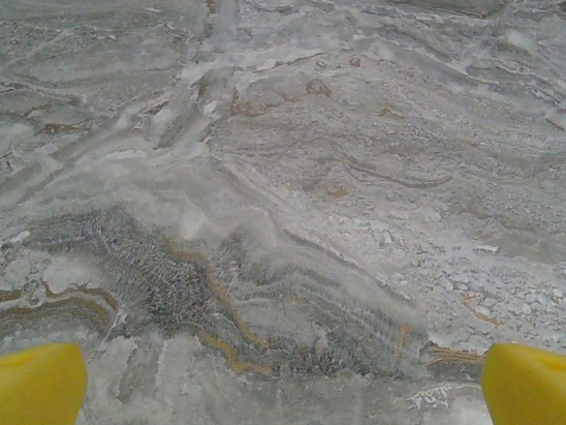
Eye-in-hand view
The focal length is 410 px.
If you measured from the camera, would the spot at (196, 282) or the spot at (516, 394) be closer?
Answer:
the spot at (516, 394)
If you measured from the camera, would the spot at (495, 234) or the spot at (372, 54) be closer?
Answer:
the spot at (495, 234)
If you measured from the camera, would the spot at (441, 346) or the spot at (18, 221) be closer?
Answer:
the spot at (441, 346)
